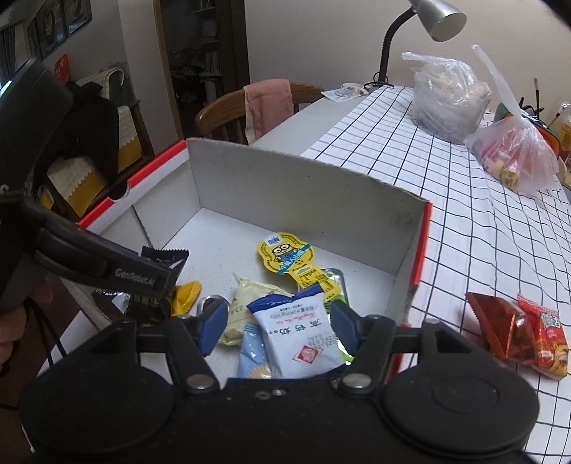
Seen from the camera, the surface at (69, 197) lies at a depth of 121.6 cm.
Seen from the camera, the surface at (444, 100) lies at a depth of 47.1 cm.
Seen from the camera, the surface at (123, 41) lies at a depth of 115.2 cm.
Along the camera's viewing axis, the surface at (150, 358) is 21.8 cm out.
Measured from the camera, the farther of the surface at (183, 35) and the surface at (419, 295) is the surface at (183, 35).
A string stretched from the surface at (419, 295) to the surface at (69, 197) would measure 175.6 cm.
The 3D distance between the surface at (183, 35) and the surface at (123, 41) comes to 182.7 cm.
